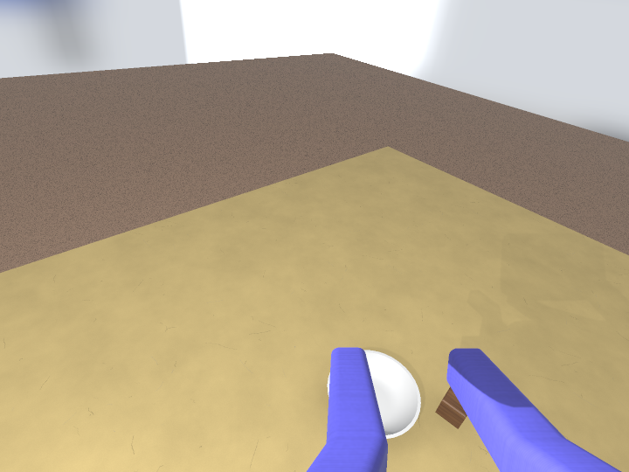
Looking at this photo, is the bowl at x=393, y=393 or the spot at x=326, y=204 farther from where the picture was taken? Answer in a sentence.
Ranking the bowl at x=393, y=393 and the spot at x=326, y=204 by depth, the farther comes out as the spot at x=326, y=204.

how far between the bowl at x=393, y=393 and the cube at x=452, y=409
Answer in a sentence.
The bowl at x=393, y=393 and the cube at x=452, y=409 sit about 59 millimeters from each other.

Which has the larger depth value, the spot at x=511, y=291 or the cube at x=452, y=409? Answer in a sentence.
Comparing the spot at x=511, y=291 with the cube at x=452, y=409, the object at greater depth is the spot at x=511, y=291.

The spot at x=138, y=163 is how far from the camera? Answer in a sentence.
The camera sees the spot at x=138, y=163 at a depth of 2249 millimeters.

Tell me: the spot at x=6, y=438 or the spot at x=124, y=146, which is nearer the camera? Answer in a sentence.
Of the spot at x=6, y=438 and the spot at x=124, y=146, nearest the camera position is the spot at x=6, y=438.

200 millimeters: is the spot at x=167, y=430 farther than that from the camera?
yes

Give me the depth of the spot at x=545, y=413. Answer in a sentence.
The camera sees the spot at x=545, y=413 at a depth of 390 millimeters.

